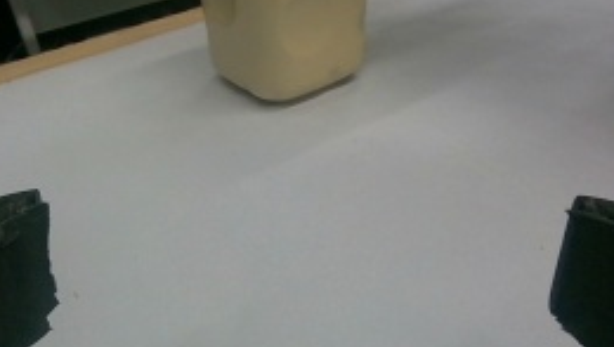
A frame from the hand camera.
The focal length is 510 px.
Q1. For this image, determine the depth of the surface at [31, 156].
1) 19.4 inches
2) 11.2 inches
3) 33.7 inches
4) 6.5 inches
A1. 2)

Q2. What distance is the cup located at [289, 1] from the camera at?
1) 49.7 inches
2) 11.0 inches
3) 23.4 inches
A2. 2)

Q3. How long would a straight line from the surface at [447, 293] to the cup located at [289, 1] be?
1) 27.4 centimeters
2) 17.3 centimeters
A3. 2)

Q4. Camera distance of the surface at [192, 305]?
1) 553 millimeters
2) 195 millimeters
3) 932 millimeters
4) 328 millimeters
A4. 2)

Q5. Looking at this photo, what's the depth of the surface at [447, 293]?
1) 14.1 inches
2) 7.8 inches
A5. 2)

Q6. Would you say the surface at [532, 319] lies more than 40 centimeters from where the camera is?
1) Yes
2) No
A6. 2)

